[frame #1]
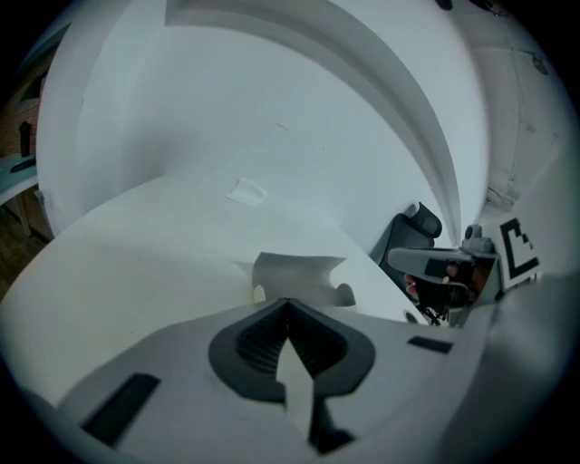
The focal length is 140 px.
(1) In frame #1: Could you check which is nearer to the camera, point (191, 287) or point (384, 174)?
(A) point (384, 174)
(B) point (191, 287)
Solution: B
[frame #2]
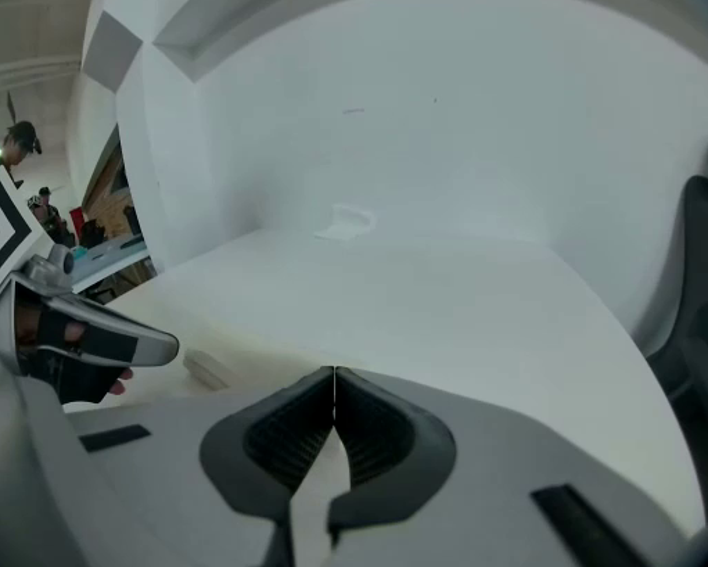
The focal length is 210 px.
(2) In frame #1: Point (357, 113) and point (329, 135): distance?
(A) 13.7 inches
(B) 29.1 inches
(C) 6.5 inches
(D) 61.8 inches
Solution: C
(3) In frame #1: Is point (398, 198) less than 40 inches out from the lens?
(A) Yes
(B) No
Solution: A
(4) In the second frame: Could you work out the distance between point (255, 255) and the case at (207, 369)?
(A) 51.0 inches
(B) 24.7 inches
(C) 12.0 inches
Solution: C
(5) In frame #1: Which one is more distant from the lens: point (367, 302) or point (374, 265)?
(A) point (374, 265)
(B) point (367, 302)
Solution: A
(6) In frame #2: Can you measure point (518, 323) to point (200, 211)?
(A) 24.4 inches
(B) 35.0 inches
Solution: B
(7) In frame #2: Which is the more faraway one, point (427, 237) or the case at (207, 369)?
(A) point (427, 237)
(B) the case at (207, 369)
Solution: A
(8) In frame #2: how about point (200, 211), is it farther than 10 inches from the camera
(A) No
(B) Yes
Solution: B
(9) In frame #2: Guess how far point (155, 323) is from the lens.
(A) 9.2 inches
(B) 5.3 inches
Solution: A
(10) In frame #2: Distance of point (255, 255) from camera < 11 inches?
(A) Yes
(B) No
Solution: B
